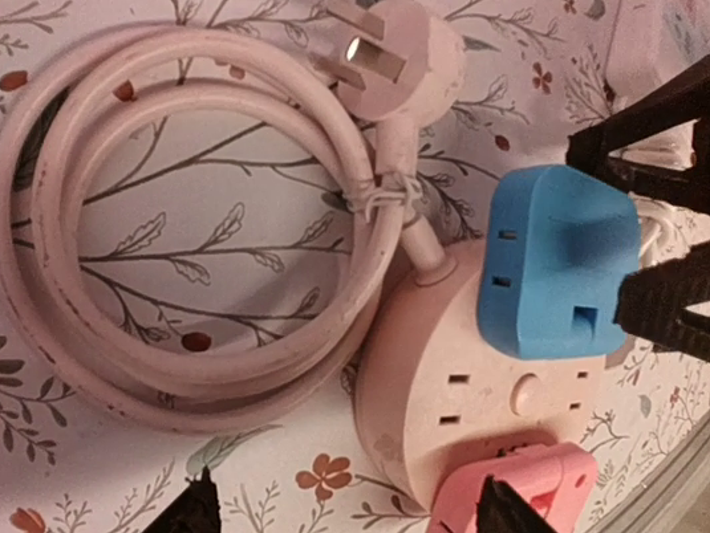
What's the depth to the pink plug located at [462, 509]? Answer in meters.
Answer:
around 0.11 m
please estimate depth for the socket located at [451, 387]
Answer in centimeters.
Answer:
around 12 cm
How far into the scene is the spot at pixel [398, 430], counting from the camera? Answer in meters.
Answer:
around 0.12 m
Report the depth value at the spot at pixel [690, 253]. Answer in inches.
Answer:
around 3 in
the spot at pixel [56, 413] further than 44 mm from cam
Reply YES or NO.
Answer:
YES
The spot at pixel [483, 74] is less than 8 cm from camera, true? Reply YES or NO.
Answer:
NO
